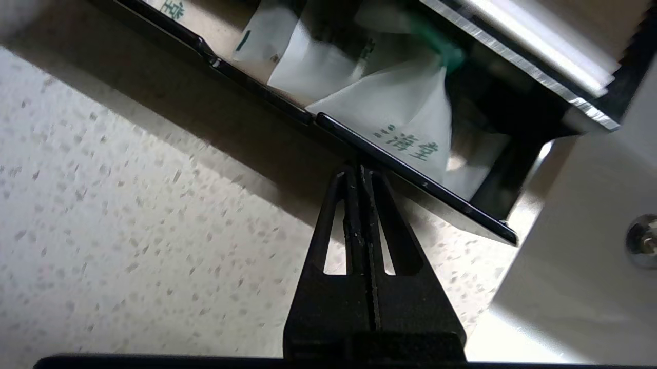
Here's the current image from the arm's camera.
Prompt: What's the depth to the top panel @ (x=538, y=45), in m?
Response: 0.10 m

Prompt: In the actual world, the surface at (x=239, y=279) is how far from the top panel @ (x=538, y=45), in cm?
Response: 15 cm

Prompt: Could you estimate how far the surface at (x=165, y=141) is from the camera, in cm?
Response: 16 cm

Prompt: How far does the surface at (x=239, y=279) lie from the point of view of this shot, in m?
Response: 0.16 m

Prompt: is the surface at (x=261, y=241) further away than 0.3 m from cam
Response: Nope

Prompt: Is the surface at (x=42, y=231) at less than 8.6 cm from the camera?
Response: Nope

